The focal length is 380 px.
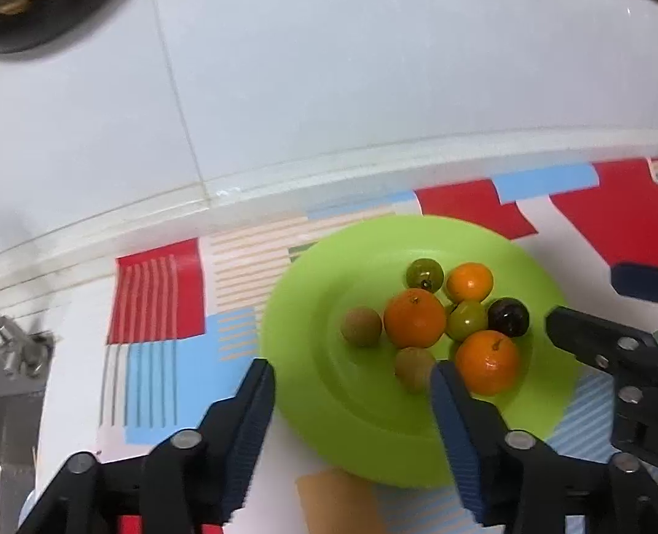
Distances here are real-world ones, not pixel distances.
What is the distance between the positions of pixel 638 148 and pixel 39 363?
0.749 meters

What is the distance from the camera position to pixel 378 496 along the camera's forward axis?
0.183 metres

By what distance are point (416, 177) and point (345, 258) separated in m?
0.113

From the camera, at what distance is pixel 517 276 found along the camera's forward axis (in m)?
0.264

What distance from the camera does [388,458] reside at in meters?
0.184

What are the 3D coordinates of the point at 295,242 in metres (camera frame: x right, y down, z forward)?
(-0.028, -0.021, 0.322)

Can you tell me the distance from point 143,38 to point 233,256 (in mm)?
196

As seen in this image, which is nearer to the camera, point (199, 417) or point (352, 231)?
point (199, 417)

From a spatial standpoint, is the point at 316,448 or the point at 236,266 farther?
the point at 236,266

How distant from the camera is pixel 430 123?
0.322m

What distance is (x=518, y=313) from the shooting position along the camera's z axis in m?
0.225

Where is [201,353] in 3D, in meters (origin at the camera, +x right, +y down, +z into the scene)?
(-0.094, 0.063, 0.263)

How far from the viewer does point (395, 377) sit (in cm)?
23.1

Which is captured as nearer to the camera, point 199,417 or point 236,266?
point 199,417

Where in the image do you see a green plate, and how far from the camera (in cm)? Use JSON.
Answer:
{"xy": [332, 407], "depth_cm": 21.2}

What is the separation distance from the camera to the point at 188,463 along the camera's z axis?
0.071m

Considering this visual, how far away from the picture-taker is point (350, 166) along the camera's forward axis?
1.098 ft

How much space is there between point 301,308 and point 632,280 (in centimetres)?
20.9
